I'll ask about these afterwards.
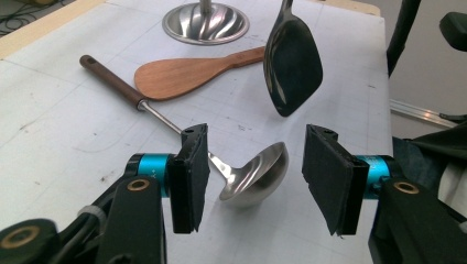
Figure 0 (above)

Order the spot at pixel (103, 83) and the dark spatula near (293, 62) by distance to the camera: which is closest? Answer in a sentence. Between the dark spatula near (293, 62) and the spot at pixel (103, 83), the nearer to the camera turns out to be the dark spatula near (293, 62).
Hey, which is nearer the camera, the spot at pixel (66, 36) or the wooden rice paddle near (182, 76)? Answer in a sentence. Of the wooden rice paddle near (182, 76) and the spot at pixel (66, 36), the one nearer the lens is the wooden rice paddle near (182, 76).
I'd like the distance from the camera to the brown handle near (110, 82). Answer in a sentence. From where the picture was taken, the brown handle near (110, 82) is about 28.6cm away.
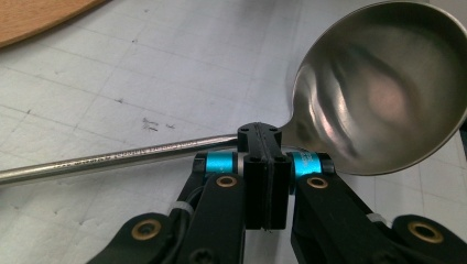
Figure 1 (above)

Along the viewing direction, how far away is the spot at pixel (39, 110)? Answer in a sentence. The camera depth at the spot at pixel (39, 110) is 11.3cm.
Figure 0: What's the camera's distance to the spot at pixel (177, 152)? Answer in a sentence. From where the picture was taken, the spot at pixel (177, 152) is about 24.4cm away.
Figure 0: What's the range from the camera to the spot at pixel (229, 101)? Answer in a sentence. The spot at pixel (229, 101) is at a depth of 29.4cm.
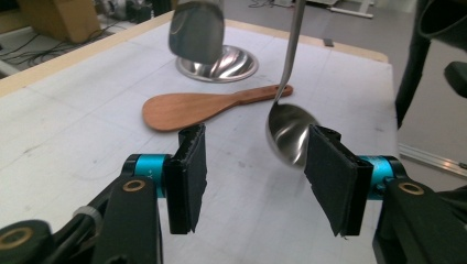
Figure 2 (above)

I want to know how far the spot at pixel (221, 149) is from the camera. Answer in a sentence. Relative to the camera, the spot at pixel (221, 149) sits at a depth of 27.8cm.
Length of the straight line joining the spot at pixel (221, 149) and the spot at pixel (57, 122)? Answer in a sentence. The direct distance between the spot at pixel (221, 149) and the spot at pixel (57, 122) works out to 20.9cm.
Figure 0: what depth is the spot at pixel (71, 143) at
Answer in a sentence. The depth of the spot at pixel (71, 143) is 24.4cm.
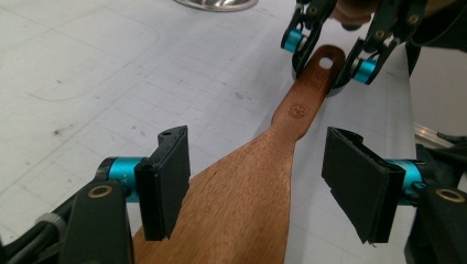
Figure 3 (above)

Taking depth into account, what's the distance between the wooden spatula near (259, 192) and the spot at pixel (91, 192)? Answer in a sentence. The estimated distance from the spot at pixel (91, 192) to the wooden spatula near (259, 192) is 8.0cm.
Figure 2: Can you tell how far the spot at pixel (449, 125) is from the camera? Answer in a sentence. Measured from the camera, the spot at pixel (449, 125) is 137.1cm away.
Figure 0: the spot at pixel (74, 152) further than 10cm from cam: yes
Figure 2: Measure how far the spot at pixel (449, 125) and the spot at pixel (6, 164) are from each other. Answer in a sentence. The actual distance between the spot at pixel (449, 125) and the spot at pixel (6, 164) is close to 186.4cm.
